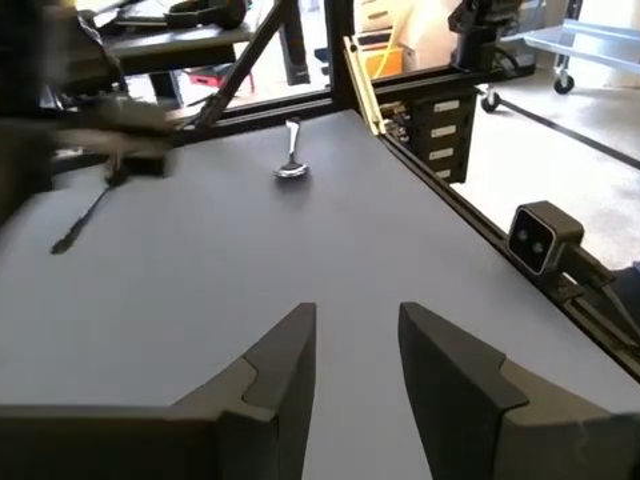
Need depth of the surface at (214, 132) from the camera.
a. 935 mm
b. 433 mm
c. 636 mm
c
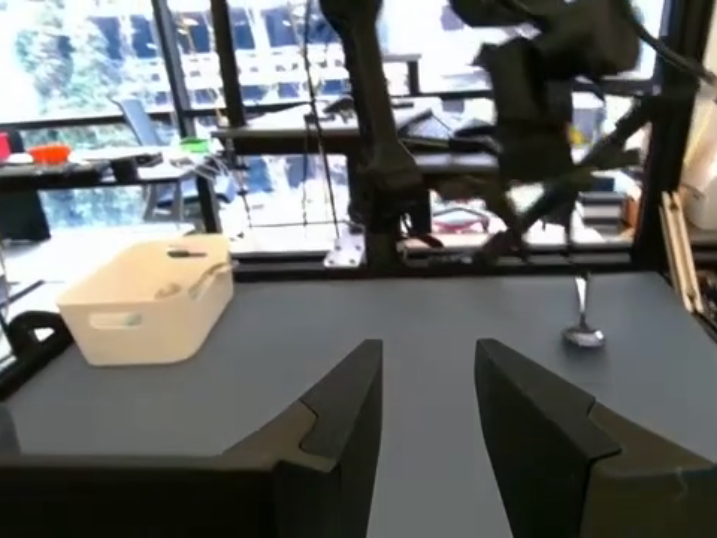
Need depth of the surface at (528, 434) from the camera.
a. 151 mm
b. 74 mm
b
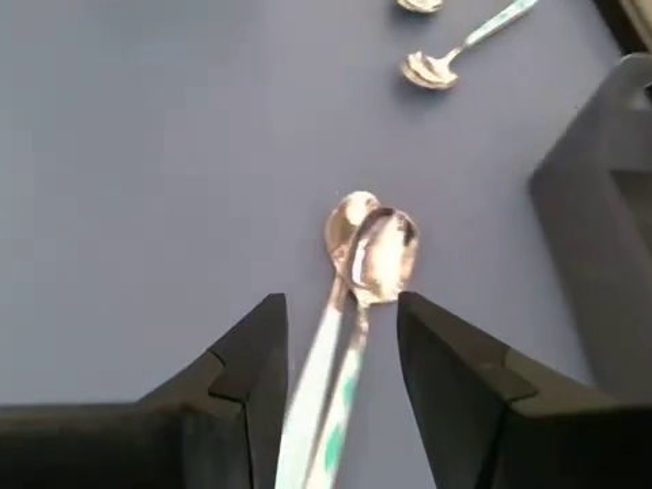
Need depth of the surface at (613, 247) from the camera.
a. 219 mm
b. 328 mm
a
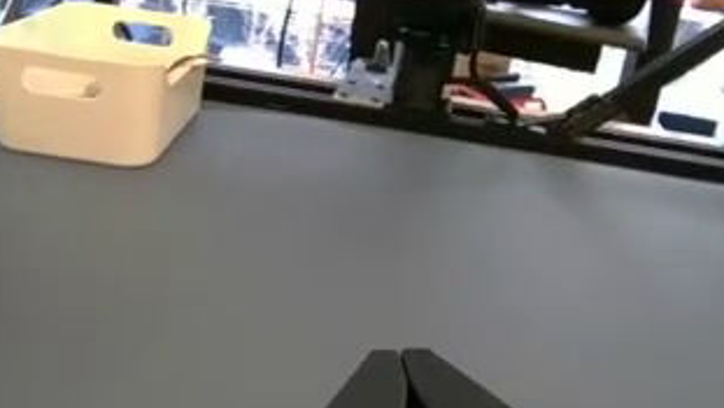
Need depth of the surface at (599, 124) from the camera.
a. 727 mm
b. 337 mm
a
